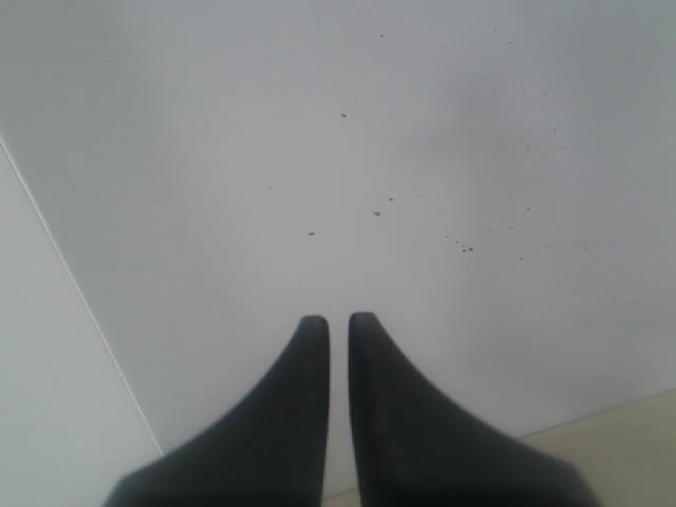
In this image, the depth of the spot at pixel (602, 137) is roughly 65 centimeters.
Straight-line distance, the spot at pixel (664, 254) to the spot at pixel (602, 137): 20 centimeters.
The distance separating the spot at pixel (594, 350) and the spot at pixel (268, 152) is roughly 54 centimeters.
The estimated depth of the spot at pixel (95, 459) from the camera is 70 centimeters.
